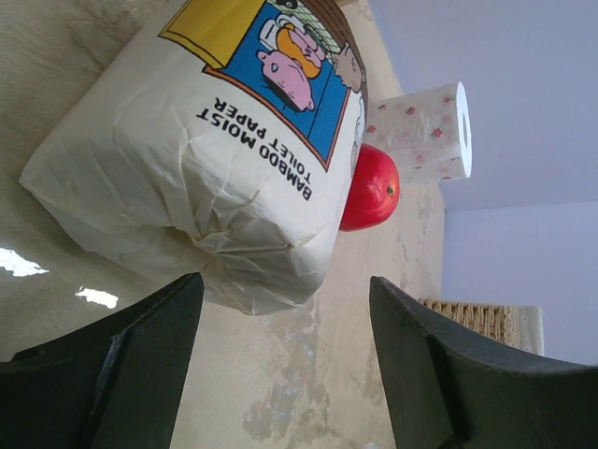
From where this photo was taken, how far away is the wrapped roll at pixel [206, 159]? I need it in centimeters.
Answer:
Approximately 9.6 cm.
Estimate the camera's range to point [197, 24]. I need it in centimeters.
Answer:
11.5 cm or so.
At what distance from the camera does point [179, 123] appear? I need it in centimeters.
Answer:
The depth is 9.5 cm.
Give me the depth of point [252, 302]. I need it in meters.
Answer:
Looks like 0.162 m.
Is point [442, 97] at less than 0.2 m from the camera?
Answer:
No
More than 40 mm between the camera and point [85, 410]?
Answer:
Yes
